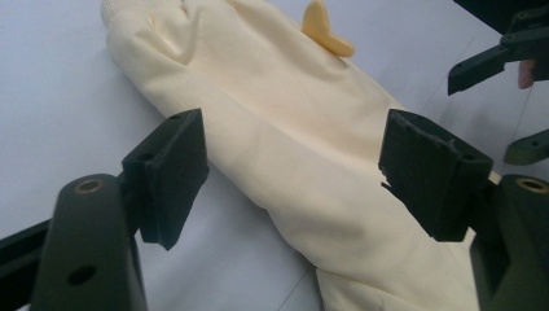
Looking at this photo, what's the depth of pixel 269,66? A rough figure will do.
0.19 m

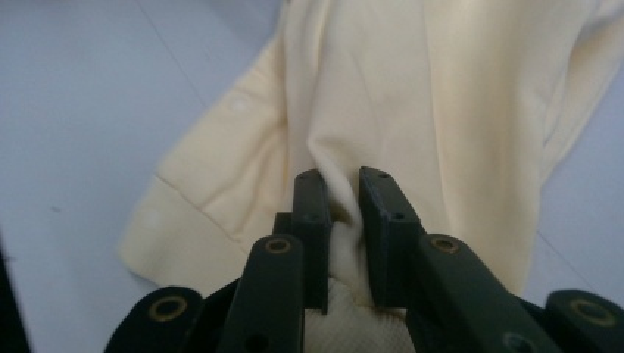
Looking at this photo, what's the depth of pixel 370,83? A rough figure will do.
0.15 m

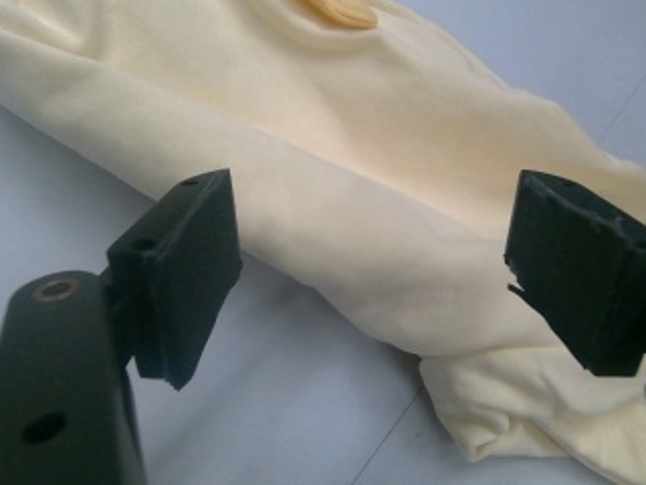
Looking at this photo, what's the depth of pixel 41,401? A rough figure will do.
0.05 m

